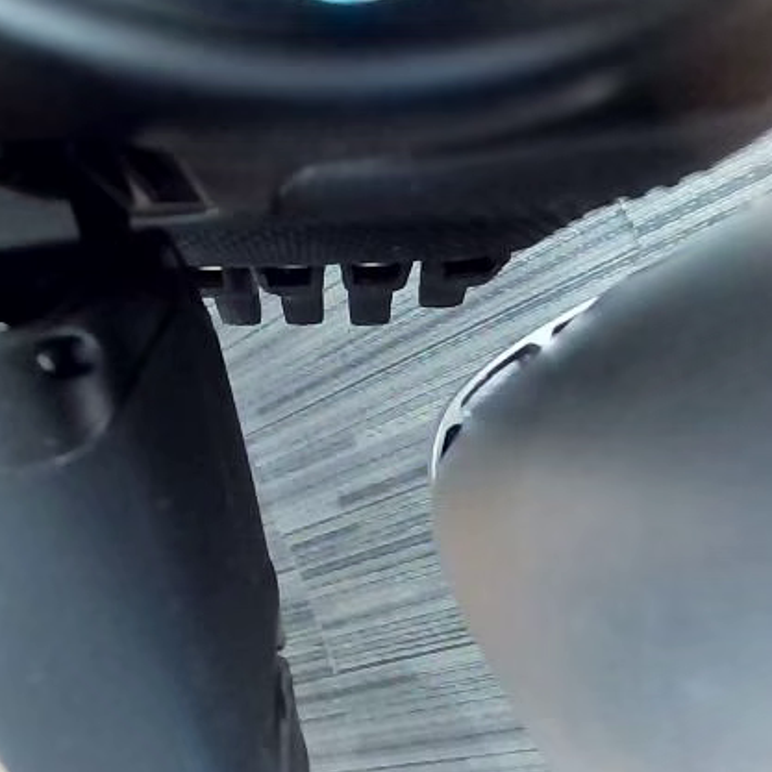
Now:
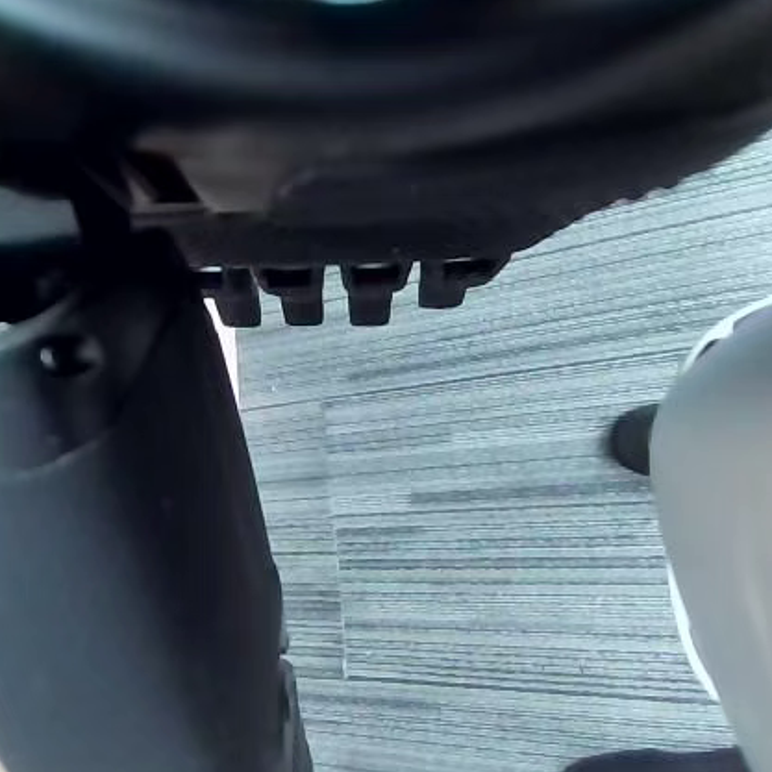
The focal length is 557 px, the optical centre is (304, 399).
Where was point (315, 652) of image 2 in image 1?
[306, 658]
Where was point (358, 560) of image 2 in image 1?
[314, 568]
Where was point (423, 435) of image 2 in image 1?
[333, 444]
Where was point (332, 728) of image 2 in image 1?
[339, 720]
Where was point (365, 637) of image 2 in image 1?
[341, 633]
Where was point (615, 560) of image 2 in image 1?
hidden
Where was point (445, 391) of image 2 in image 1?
[338, 400]
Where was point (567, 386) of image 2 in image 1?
[431, 366]
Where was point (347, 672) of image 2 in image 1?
[335, 668]
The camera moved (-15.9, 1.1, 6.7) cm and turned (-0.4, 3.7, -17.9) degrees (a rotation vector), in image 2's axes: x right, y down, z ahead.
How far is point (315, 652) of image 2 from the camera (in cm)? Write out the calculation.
In image 1: (306, 658)
Lens distortion: small
With the camera's turn undone = (306, 658) rotated by (0.4, -3.7, 17.9) degrees = (191, 637)
Parallax in x = 191 - 315 = -124 px
Pixels from centre = 191 - 304 = -113 px
Depth = (focal length * move right - pixels from centre * move ahead) / parallax = (557 * (-15.9) - (-113) * 6.7) / (-124) = (-8856.3 - (-757.1)) / (-124) = -8099.2 / (-124) = 65.3 cm
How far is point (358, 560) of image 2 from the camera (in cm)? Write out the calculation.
In image 1: (314, 568)
Lens distortion: small
With the camera's turn undone = (314, 568) rotated by (0.4, -3.7, 17.9) degrees = (227, 554)
Parallax in x = 227 - 358 = -131 px
Pixels from centre = 227 - 304 = -77 px
Depth = (focal length * move right - pixels from centre * move ahead) / parallax = (557 * (-15.9) - (-77) * 6.7) / (-131) = (-8856.3 - (-515.9)) / (-131) = -8340.4 / (-131) = 63.7 cm
